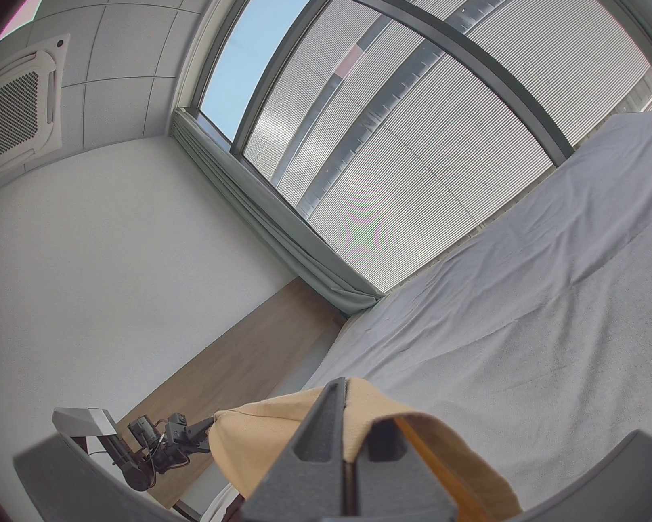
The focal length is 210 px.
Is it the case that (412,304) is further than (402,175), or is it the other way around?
(402,175)

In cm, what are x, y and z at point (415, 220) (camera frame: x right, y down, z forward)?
(49.7, -23.1, 109.5)

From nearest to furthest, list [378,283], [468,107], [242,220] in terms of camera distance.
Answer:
[468,107] < [378,283] < [242,220]

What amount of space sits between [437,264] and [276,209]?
104.1 cm

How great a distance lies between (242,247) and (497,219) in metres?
1.540

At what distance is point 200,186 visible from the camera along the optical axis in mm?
1581

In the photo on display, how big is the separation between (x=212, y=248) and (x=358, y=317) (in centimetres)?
106.3

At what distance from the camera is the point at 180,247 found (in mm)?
1201

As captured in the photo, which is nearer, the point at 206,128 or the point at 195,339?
the point at 195,339

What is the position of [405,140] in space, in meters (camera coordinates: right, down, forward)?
(0.412, -0.647, 0.976)

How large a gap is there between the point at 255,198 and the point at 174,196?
2.213 feet

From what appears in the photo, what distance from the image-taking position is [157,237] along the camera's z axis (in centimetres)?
114.4

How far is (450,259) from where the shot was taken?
0.866 m

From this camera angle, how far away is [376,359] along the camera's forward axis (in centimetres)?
65.4

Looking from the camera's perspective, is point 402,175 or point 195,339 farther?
point 402,175

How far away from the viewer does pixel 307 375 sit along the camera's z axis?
1.094m

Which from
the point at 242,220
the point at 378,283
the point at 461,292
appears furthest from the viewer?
the point at 242,220

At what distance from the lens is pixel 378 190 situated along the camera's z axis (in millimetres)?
1145

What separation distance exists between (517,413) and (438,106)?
4.068ft

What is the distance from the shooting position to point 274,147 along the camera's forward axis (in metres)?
1.414

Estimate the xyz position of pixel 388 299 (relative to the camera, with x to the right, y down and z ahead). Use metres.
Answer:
(0.348, 0.218, 1.124)

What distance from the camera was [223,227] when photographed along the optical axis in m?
1.482

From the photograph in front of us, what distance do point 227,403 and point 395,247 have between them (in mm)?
1214
